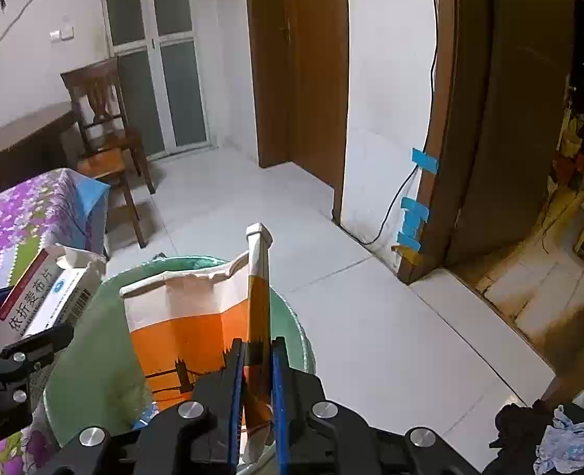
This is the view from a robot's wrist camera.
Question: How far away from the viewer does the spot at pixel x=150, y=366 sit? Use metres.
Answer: 0.13 meters.

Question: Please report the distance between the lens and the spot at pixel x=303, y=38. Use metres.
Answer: 1.67 meters.

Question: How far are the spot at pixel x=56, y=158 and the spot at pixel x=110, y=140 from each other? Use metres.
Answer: 0.43 meters.

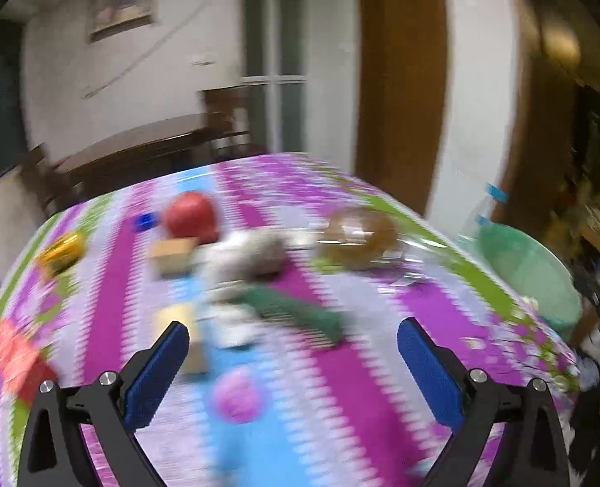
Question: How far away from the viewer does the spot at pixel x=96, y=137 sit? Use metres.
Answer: 1.59 meters.

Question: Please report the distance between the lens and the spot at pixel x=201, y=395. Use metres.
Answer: 0.16 meters.

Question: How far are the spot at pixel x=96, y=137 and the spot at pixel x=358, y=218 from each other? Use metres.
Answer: 2.46 meters.

